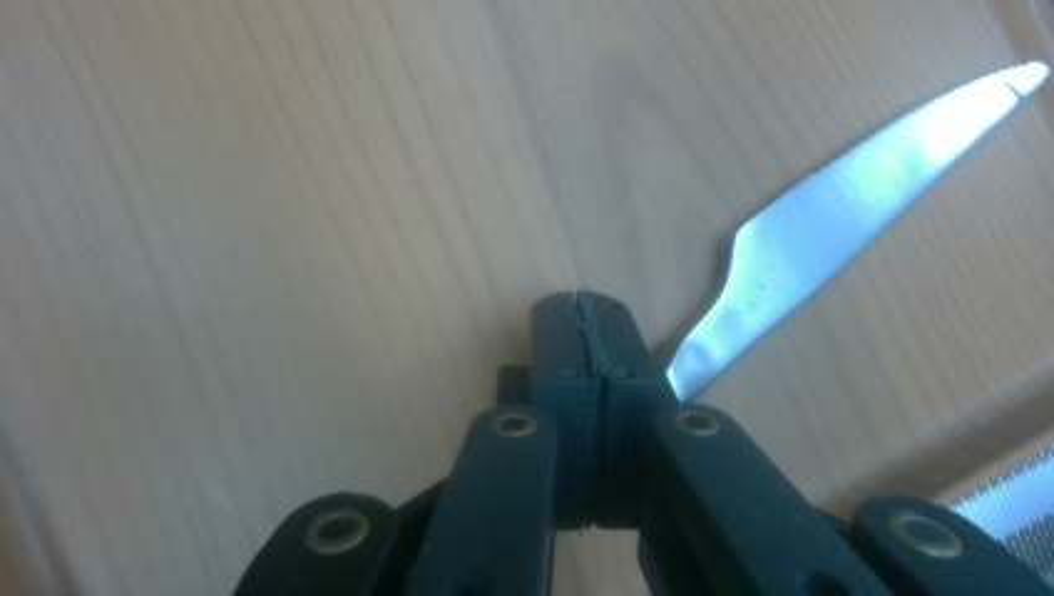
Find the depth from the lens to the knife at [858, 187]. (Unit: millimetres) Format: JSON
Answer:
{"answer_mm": 130}
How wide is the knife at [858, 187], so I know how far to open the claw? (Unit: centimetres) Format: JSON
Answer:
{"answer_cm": 2.1}
